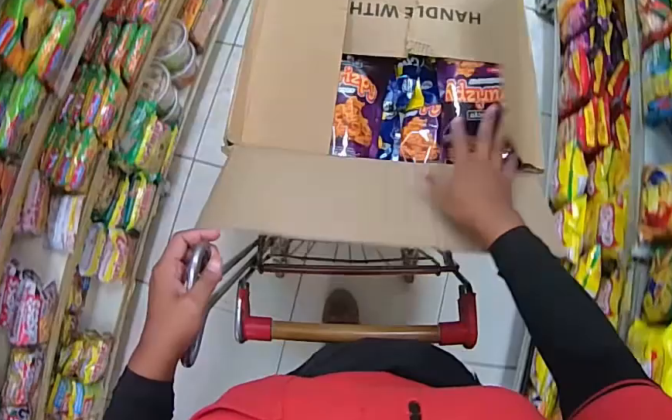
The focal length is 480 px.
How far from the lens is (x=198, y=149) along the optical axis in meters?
1.416

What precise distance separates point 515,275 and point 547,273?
33mm

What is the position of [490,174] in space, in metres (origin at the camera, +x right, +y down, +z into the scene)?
(0.172, -0.035, 0.512)

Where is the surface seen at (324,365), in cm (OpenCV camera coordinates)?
(-1.3, 17.7, 51.9)

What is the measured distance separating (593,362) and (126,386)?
1.366 ft

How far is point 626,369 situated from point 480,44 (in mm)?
522

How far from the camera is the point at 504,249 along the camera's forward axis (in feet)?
1.520

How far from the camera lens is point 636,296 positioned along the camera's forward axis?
2.668 feet

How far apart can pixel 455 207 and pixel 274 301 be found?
937 millimetres

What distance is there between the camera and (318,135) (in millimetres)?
644

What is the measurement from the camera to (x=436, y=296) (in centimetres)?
132.8

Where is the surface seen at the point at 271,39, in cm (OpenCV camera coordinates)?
(-10.0, -25.7, 68.6)

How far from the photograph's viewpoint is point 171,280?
0.415 metres

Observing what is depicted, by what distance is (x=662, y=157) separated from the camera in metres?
0.895

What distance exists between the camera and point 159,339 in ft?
1.278

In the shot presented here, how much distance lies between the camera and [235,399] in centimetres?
29.7
